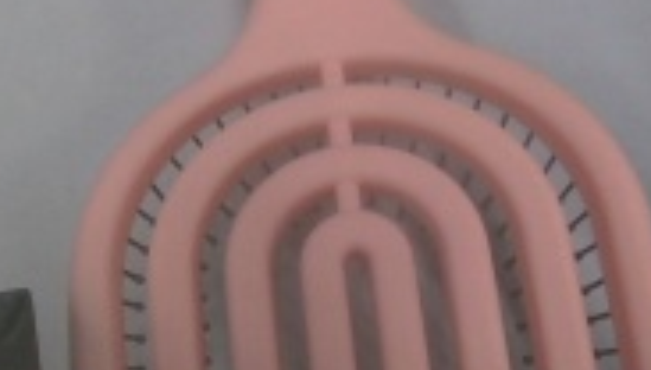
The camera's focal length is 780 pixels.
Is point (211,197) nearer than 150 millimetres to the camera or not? yes
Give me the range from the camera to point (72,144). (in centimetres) 13.8 centimetres
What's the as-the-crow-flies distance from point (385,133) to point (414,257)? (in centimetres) 1.8 centimetres
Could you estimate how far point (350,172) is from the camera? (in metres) 0.102 metres
